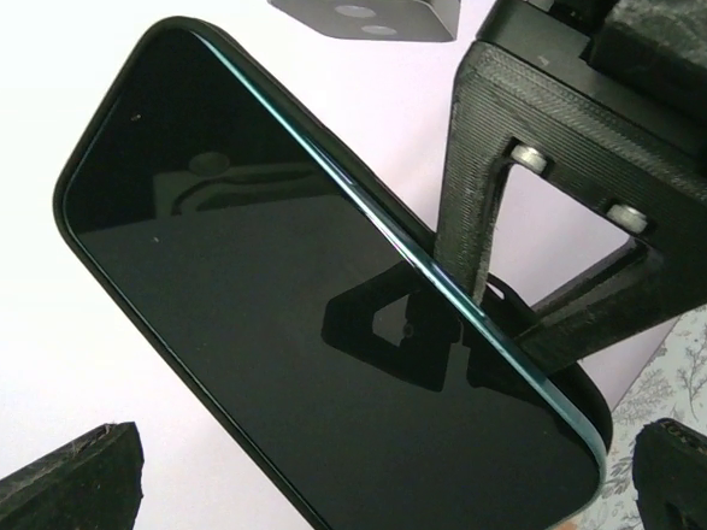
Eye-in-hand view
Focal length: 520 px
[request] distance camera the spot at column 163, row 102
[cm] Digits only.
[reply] 13.1
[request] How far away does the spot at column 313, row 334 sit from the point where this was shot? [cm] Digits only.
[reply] 13.0
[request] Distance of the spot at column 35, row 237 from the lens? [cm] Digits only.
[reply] 36.9
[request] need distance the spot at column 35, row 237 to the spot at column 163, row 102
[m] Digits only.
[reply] 0.295
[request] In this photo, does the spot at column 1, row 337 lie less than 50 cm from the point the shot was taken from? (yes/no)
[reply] Yes.
